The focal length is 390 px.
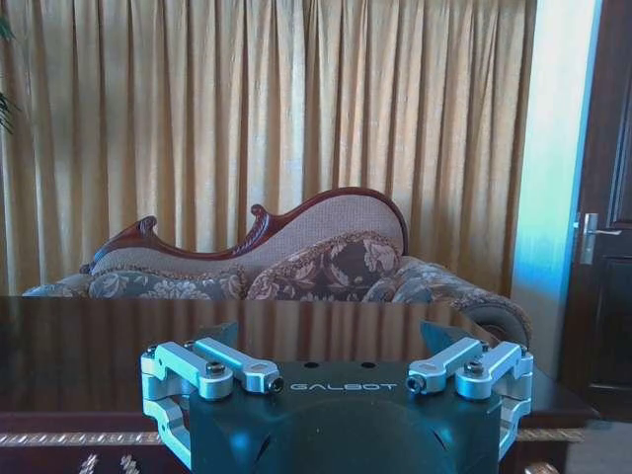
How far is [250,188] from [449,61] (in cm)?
157.9

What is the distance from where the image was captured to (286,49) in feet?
7.973

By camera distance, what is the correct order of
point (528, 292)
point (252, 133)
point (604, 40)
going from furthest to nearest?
point (252, 133) → point (528, 292) → point (604, 40)

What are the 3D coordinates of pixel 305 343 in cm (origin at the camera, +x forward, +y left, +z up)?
(65.7, 1.0, -17.7)

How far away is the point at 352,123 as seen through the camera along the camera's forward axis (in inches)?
100.89

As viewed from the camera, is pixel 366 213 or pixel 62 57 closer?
pixel 366 213

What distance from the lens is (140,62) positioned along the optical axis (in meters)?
2.384

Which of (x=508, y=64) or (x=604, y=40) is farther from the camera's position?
(x=508, y=64)

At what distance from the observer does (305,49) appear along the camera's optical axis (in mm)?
2441

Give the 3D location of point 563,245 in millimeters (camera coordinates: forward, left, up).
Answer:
(1883, -1238, -30)

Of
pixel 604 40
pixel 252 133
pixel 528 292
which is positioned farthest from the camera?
pixel 252 133

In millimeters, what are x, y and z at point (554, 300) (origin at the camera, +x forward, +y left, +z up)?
(1928, -1223, -310)

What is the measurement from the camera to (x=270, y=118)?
8.119 ft

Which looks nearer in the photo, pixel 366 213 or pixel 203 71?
pixel 366 213

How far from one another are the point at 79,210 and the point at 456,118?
2575 millimetres

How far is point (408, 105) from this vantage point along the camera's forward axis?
101.10 inches

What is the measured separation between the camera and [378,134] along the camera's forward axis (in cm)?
258.4

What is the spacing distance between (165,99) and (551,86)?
222.8 centimetres

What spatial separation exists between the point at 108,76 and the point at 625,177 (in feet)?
9.368

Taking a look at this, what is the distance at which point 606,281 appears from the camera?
5.845ft

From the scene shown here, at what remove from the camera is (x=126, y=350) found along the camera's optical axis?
0.604 m

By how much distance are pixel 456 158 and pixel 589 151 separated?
941 millimetres

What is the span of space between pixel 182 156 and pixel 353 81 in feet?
3.985
